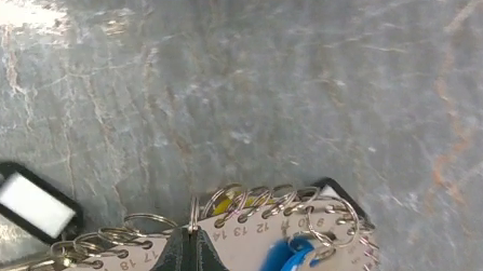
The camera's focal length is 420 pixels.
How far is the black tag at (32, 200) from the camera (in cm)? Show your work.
True size ≈ 2.2 cm
Endpoints: (17, 224), (45, 182)
Apparent size = √((45 - 17)² + (224 - 182)²) = 50 px
Depth = focal length · true size / apparent size = 420 · 2.2 / 50 = 18.5 cm
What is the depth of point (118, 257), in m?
0.161
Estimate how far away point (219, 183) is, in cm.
20.5
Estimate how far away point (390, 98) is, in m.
0.221
